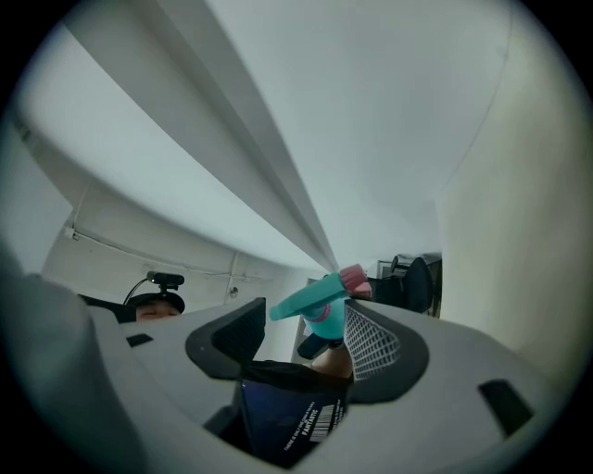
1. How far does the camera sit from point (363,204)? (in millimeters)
591
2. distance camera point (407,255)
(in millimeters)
1181
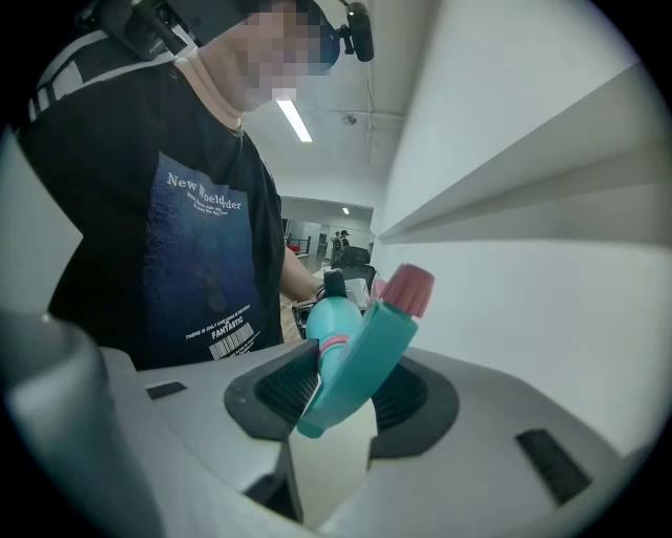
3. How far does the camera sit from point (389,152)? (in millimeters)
2672
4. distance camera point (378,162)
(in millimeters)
2958
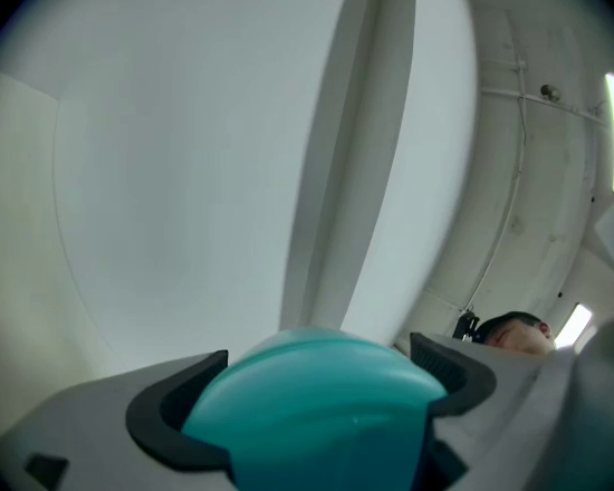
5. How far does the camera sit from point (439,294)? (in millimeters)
1455
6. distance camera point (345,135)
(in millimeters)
440
